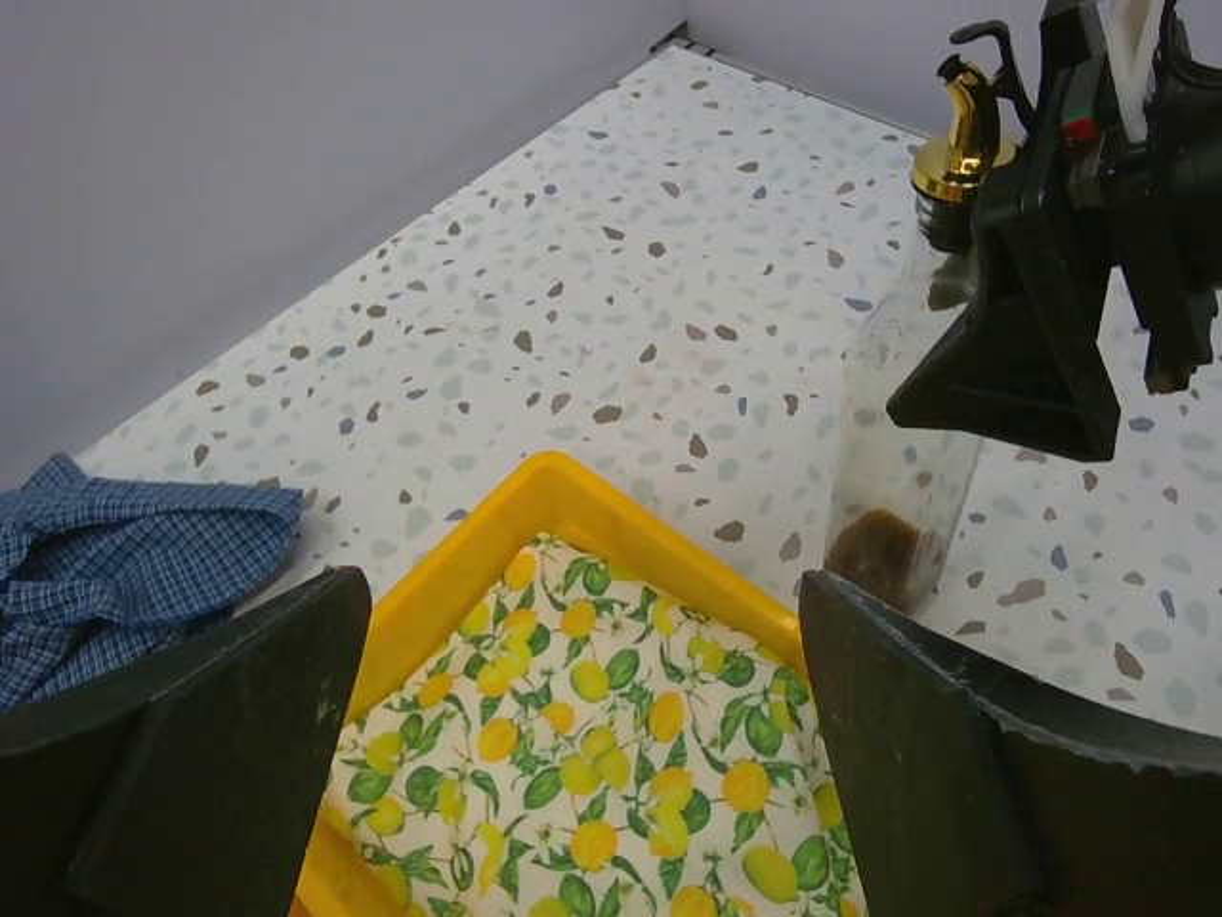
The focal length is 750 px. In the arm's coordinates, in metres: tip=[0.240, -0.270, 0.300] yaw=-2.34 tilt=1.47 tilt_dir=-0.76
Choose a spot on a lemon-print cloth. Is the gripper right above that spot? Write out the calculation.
Lemon-print cloth: at (600, 753)
Spot straight below the gripper: (674, 816)
Offset right in the picture ≈ -0.038 m
Offset up in the picture ≈ 0.033 m
Picture right, in the arm's axes = (cos(yaw), sin(yaw)) = (cos(-2.34), sin(-2.34)) = (-0.696, -0.718)
Picture up, in the arm's axes = (-sin(yaw), cos(yaw)) = (0.718, -0.696)
Move = offset right · picture right + offset up · picture up = -0.038 · (-0.696, -0.718) + 0.033 · (0.718, -0.696) = (0.050, 0.004) m
New position = tip + move = (0.240, -0.270) + (0.050, 0.004) = (0.290, -0.266) m
Distance to move = √(0.050² + 0.004²) = 0.050 m
Lined up (within 0.02 m)? 0.050 ≥ 0.02, so no
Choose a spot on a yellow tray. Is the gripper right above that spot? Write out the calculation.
Yellow tray: at (558, 497)
Spot straight below the gripper: (674, 816)
Offset right in the picture ≈ -0.062 m
Offset up in the picture ≈ 0.181 m
Picture right, in the arm's axes = (cos(yaw), sin(yaw)) = (cos(-2.34), sin(-2.34)) = (-0.696, -0.718)
Picture up, in the arm's axes = (-sin(yaw), cos(yaw)) = (0.718, -0.696)
Move = offset right · picture right + offset up · picture up = -0.062 · (-0.696, -0.718) + 0.181 · (0.718, -0.696) = (0.173, -0.081) m
New position = tip + move = (0.240, -0.270) + (0.173, -0.081) = (0.413, -0.351) m
Distance to move = √(0.173² + (-0.081)²) = 0.191 m
Lined up (within 0.02 m)? 0.191 ≥ 0.02, so no
